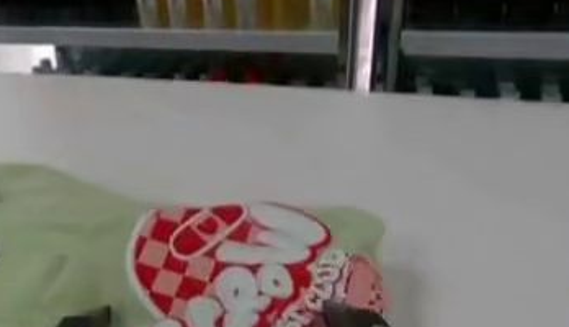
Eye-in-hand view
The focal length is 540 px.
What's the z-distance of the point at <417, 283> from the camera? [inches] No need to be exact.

About 11 in.

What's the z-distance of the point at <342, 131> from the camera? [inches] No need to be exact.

About 18 in.

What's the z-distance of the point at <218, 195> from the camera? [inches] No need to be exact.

About 14 in.

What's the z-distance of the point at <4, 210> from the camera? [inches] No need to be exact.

About 13 in.

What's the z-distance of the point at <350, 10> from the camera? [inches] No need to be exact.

About 36 in.

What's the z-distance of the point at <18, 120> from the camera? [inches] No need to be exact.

About 19 in.

